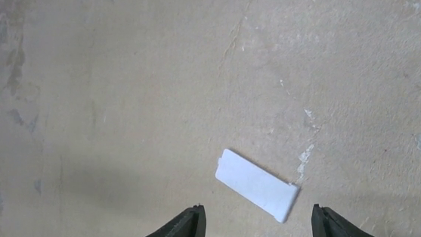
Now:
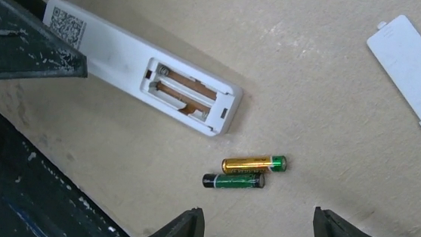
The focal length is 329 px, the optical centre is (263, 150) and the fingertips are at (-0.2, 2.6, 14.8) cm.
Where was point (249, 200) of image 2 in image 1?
out of view
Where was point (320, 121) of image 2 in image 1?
out of view
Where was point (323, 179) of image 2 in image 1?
out of view
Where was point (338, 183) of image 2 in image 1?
out of view
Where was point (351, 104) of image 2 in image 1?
[230, 223]
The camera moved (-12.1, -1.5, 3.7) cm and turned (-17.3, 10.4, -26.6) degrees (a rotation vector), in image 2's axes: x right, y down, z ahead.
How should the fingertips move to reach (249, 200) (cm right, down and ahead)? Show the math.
Same point in image 1: out of view, so can't triangulate
Estimated depth ≈ 22.5 cm
Right of the camera = (x - centre x) * depth / focal length = (249 - 263) * 22.5 / 329 = -1.0 cm
Down from the camera = (y - centre y) * depth / focal length = (200 - 150) * 22.5 / 329 = 3.4 cm
Offset = (right, down, depth) - fingertips = (-1.0, 3.4, 22.5) - (-0.2, 2.6, 14.8) = (-0.8, 0.8, 7.7) cm
Between the fingers? no
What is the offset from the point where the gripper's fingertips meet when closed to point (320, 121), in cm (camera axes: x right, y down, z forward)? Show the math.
Same point in image 1: out of view, so can't triangulate
Estimated depth ≈ 20.0 cm
Right of the camera = (x - centre x) * depth / focal length = (320 - 263) * 20.0 / 329 = 3.5 cm
Down from the camera = (y - centre y) * depth / focal length = (121 - 150) * 20.0 / 329 = -1.8 cm
Offset = (right, down, depth) - fingertips = (3.5, -1.8, 20.0) - (-0.2, 2.6, 14.8) = (3.7, -4.4, 5.2) cm
Between the fingers? no
